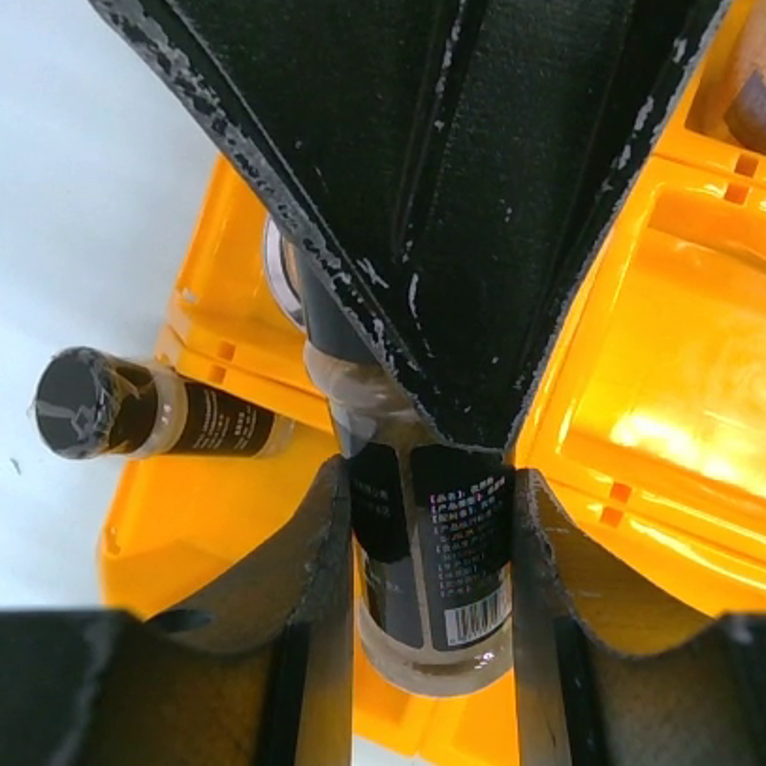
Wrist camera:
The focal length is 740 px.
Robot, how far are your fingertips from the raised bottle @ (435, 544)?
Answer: 0.6 inches.
